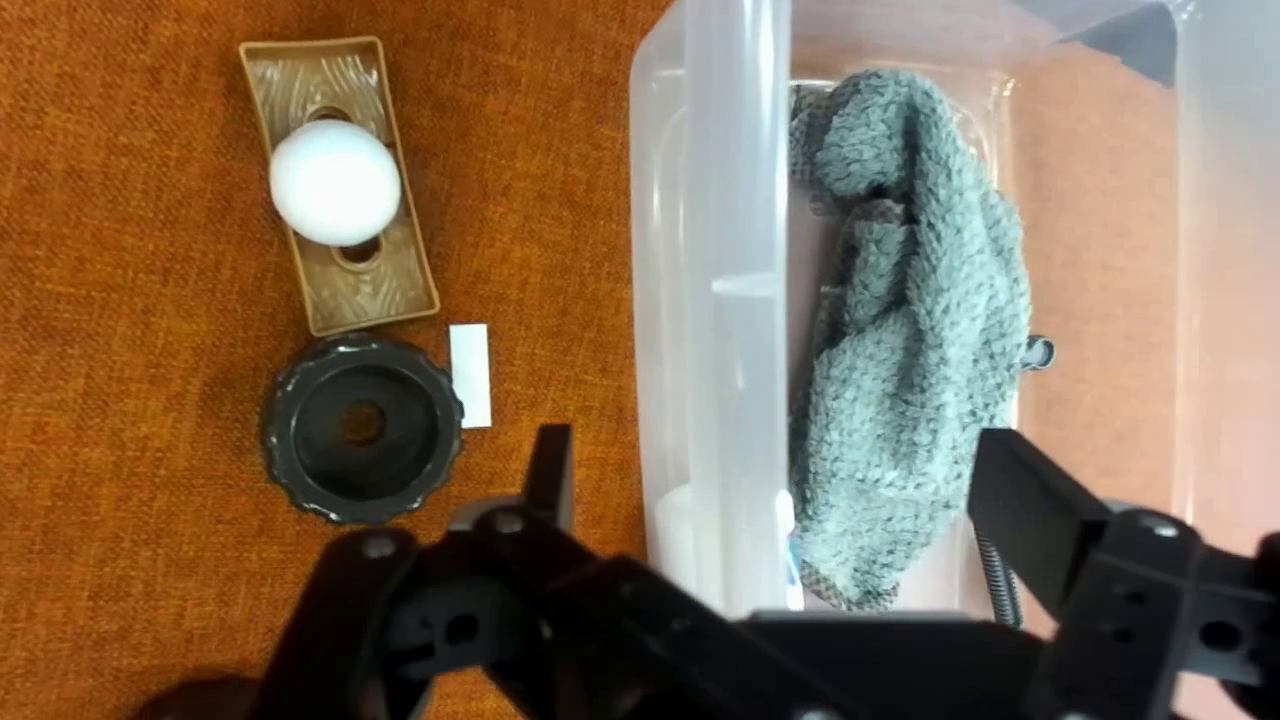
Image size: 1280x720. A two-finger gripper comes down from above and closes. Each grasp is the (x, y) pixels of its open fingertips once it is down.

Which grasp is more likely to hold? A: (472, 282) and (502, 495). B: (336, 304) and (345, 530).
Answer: B

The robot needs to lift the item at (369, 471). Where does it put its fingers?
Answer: [[231, 471], [473, 366]]

